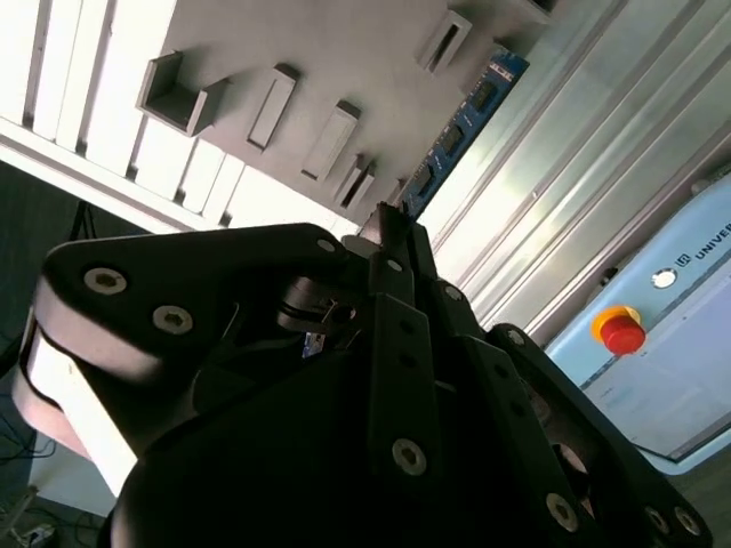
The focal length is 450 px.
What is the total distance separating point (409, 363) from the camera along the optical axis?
86mm

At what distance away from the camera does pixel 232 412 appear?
0.223 feet

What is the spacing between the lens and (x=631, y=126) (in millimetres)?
311

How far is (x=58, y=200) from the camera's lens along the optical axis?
1.262 m

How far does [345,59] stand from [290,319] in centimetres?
23.7

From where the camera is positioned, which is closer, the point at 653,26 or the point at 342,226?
the point at 653,26

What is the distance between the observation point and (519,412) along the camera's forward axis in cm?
8.6

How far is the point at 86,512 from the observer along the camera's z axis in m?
2.047

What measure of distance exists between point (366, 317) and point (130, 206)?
0.335 meters

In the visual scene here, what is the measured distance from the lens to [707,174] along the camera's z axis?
0.325 meters

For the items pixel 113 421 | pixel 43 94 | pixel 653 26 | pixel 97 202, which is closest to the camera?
pixel 113 421

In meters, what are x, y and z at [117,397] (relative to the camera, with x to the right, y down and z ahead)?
(-0.039, 0.020, 0.071)

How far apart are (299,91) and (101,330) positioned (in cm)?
27.1

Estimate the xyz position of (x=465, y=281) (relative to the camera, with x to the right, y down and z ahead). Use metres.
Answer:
(0.086, 0.009, 0.386)

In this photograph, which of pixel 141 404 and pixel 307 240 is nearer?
pixel 141 404

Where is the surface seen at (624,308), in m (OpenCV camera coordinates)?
(0.197, 0.029, 0.340)

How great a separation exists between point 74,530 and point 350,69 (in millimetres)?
2689

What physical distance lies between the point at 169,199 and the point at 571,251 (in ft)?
1.074

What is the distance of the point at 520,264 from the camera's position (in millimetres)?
374

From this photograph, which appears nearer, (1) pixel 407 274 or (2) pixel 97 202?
(1) pixel 407 274

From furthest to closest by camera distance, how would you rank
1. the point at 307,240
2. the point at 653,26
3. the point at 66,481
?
the point at 66,481
the point at 653,26
the point at 307,240

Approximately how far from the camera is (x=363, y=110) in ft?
1.020

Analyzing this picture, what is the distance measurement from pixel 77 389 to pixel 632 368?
415 mm
